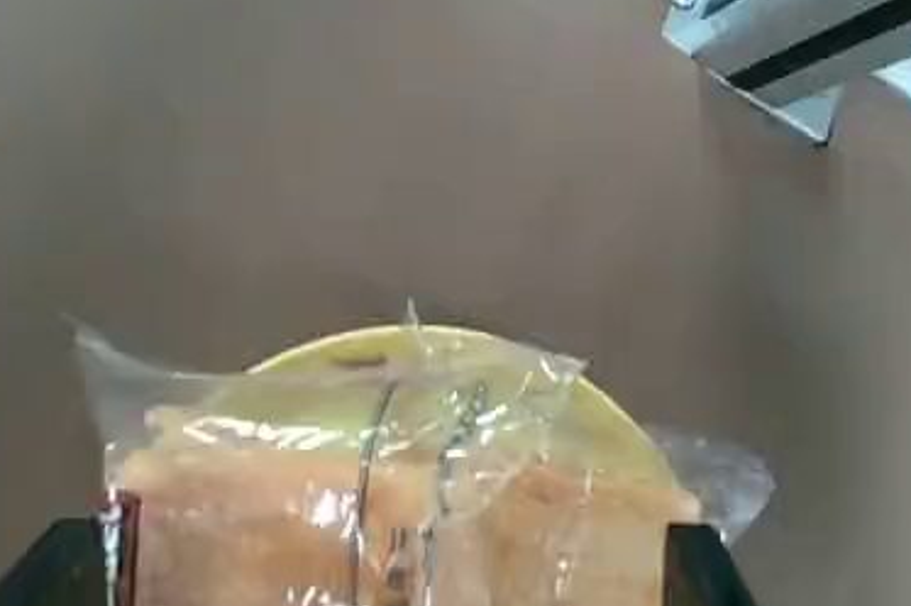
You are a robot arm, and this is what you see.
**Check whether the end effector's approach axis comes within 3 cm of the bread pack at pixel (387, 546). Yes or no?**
yes

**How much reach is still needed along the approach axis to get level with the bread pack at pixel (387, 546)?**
1 in

